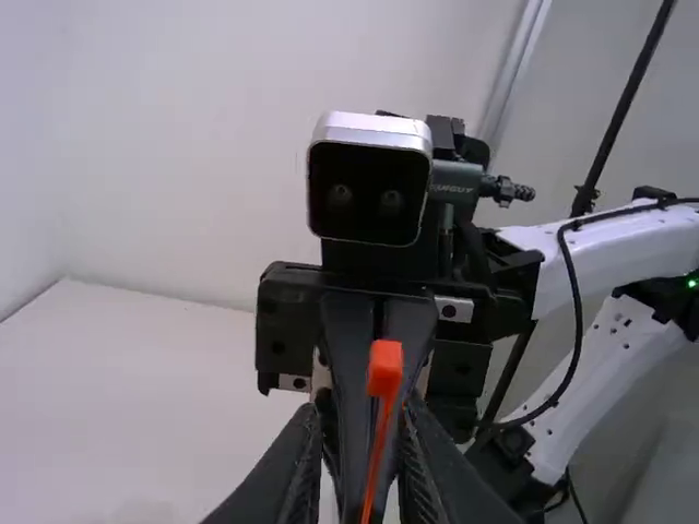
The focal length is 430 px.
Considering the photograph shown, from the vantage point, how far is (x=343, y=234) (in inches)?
6.47

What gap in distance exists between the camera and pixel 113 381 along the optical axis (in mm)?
640

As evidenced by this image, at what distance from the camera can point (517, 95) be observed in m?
0.807

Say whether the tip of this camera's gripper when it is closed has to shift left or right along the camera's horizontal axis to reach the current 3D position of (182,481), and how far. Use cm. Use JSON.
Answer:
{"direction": "left", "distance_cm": 21.6}

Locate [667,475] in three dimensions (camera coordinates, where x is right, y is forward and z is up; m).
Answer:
(0.853, 1.166, -0.578)

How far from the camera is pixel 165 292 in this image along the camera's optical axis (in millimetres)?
920

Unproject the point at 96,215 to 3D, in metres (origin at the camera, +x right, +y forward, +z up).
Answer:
(-0.524, 0.845, 0.101)

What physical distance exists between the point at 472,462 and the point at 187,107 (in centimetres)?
75.3

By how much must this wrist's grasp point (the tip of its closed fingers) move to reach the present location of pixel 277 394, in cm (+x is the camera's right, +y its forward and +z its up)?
(-13.7, 62.4, -18.2)

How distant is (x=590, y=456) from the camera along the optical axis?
3.891 feet

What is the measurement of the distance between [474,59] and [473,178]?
77.0cm

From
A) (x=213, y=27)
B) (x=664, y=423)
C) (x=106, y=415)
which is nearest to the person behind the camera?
(x=106, y=415)

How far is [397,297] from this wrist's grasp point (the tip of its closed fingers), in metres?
0.078

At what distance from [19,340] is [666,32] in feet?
4.086

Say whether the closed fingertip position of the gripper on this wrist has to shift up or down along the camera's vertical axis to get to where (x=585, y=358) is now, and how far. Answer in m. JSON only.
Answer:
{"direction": "down", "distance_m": 0.057}

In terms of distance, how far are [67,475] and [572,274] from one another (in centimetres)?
57.3

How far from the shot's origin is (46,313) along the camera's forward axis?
751 millimetres

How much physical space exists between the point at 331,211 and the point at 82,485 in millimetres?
517

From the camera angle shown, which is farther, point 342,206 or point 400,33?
point 400,33

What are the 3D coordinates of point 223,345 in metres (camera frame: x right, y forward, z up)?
(-0.257, 0.807, -0.150)

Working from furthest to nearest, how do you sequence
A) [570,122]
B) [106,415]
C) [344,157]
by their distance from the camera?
[570,122], [106,415], [344,157]

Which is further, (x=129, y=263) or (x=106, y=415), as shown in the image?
(x=129, y=263)

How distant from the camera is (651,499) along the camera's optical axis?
119.3 centimetres

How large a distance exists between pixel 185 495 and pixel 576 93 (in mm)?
922

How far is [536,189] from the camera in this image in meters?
0.880

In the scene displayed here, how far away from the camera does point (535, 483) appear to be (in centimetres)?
41.3
